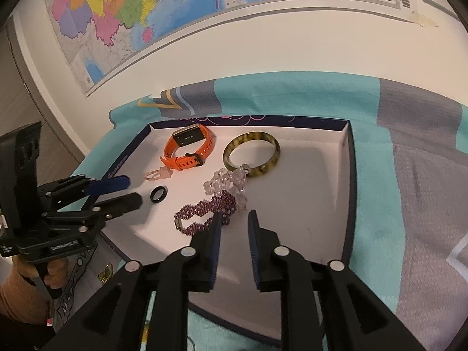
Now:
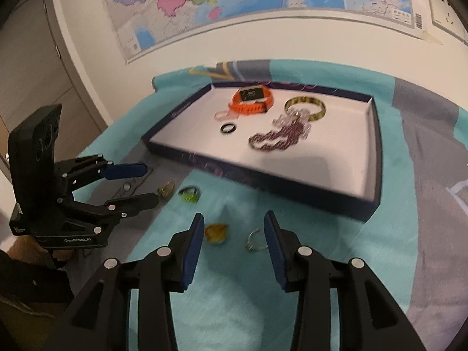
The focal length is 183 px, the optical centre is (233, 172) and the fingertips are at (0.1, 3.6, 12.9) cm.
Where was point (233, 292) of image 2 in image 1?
out of view
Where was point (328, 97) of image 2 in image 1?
[283, 129]
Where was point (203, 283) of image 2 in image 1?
out of view
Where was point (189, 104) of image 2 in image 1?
[126, 157]
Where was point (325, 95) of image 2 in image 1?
[279, 127]
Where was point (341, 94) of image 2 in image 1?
[301, 124]
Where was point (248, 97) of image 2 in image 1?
[185, 140]
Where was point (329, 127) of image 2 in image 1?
[285, 178]
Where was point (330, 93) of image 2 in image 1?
[286, 125]
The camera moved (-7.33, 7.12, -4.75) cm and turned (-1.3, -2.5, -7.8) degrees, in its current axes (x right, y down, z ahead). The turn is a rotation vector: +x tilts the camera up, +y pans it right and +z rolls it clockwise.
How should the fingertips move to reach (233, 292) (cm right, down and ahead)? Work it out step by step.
In image 1: out of view, so can't triangulate
Depth ≈ 11.4 cm
Right of the camera ≈ 0.0 cm
Down from the camera ≈ 8.8 cm
From the fingertips = (right, down, depth) - fingertips = (0.0, 8.8, 11.4) - (0.1, 3.6, 12.9) = (-0.1, 5.2, -1.5) cm
Between the fingers? no
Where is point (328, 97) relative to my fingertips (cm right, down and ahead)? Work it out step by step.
In image 1: (283, 129)
Lens distortion: too large to triangulate
Depth ≈ 22.9 cm
Right of the camera ≈ 14.2 cm
Down from the camera ≈ -11.3 cm
From the fingertips = (right, down, depth) - fingertips = (14.2, -11.3, 22.9) - (0.1, 3.6, 12.9) = (14.1, -14.9, 10.0) cm
Between the fingers? no
